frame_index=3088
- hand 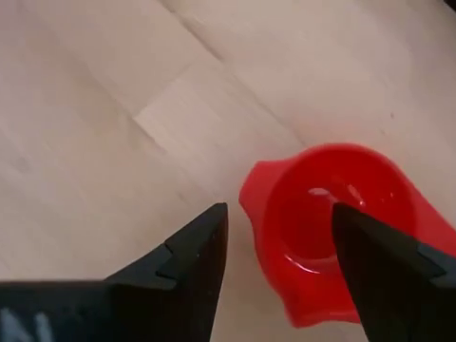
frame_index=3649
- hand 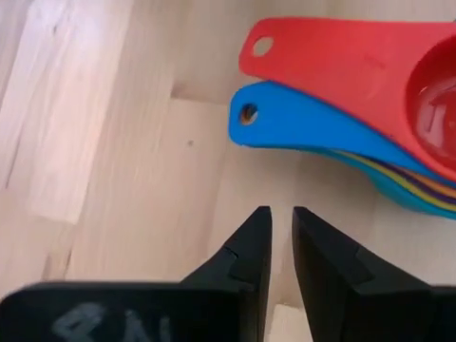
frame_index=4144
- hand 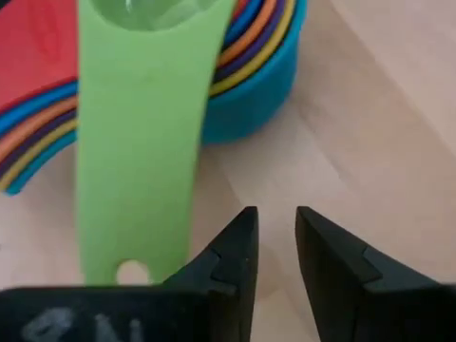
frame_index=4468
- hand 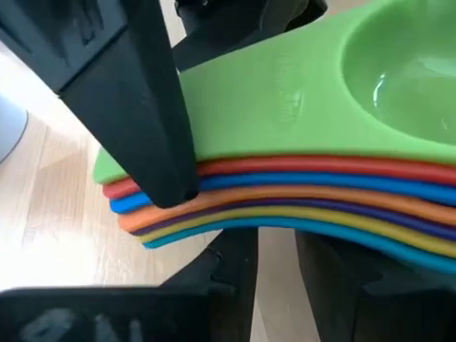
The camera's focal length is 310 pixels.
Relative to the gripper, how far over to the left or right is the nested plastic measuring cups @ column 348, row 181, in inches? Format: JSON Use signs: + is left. {"left_in": -0.3}
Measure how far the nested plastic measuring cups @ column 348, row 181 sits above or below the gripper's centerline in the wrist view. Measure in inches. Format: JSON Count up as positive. {"up_in": 1.3}
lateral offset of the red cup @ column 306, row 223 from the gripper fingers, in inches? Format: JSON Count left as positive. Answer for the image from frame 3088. {"left_in": -0.5}
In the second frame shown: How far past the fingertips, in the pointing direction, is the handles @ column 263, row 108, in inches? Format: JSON {"estimate_in": 1.3}
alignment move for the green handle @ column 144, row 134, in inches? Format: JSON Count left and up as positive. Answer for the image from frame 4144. {"left_in": 1.5, "up_in": 1.4}
